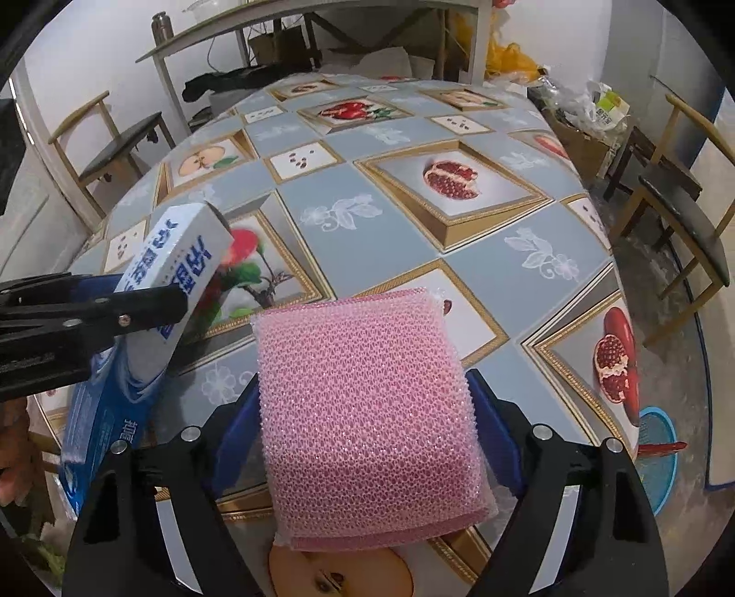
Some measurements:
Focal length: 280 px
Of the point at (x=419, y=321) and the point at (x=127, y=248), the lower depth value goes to the point at (x=419, y=321).
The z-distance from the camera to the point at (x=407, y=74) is 92.1 centimeters.
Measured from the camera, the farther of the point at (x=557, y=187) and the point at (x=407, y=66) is the point at (x=407, y=66).
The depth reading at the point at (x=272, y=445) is 8.6 centimeters.
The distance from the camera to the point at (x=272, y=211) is 21.1 centimeters.
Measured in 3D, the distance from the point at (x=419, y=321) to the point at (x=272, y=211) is 15.9 centimeters.
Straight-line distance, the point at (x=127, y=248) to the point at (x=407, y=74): 125.4 centimeters.
